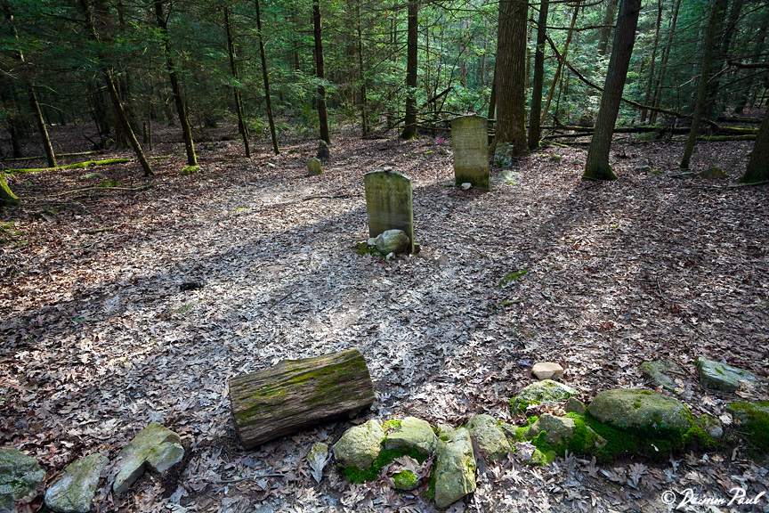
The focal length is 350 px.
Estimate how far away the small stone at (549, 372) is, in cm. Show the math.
Edge pixels: (531, 371), (563, 370)
Actual span ≈ 37.4 cm
Span in the image = √((563 - 531)² + (371 - 370)²) = 32 px
Depth = focal length · actual span / span in the image = 350 · 37.4 / 32 = 409.1 cm
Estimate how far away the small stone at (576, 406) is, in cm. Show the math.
Edge pixels: (565, 405), (585, 410)
Actual span ≈ 20.4 cm
Span in the image = √((585 - 565)² + (410 - 405)²) = 21 px
Depth = focal length · actual span / span in the image = 350 · 20.4 / 21 = 340.0 cm
